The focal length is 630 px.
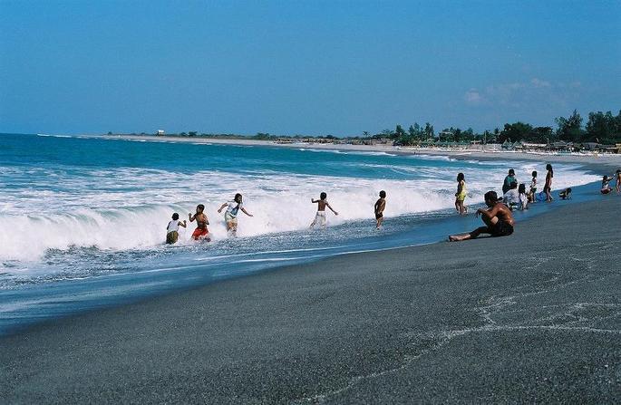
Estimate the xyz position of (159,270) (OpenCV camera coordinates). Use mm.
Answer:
(-2651, 1191, 11094)

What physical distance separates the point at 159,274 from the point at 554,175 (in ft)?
138

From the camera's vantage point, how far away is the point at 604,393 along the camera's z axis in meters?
3.82

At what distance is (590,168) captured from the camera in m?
57.0

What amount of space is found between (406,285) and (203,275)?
3916 millimetres

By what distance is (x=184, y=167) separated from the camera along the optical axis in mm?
48344

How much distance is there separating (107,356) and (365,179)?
117 feet

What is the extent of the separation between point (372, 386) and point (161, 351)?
203 centimetres

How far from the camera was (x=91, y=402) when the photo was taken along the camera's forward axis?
4.29 m

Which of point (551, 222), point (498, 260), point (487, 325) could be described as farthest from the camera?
point (551, 222)

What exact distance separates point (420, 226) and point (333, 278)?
34.1ft

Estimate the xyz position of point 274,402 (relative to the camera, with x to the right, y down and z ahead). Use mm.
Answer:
(-232, 1280, 4047)

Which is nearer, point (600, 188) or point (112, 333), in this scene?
point (112, 333)

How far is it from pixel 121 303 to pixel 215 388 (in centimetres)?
393

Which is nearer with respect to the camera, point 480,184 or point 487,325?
point 487,325

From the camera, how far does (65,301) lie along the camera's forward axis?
8.17 meters

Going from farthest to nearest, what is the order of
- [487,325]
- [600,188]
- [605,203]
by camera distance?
[600,188]
[605,203]
[487,325]

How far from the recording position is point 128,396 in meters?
4.33

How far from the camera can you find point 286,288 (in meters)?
7.95

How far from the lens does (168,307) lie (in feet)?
24.0

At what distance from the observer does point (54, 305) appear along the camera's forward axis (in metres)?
7.86

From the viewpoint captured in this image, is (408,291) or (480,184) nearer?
(408,291)

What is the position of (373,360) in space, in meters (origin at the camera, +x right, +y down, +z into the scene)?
(0.47, 1.17, 4.71)
